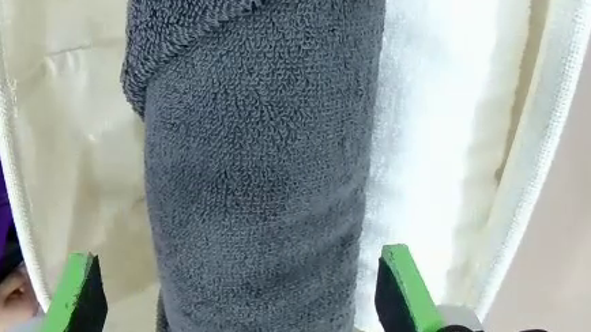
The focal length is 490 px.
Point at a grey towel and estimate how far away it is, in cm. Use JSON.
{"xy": [256, 4], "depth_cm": 12.6}
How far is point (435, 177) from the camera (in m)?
0.172
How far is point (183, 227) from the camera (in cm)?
15.6
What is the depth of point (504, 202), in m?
0.149
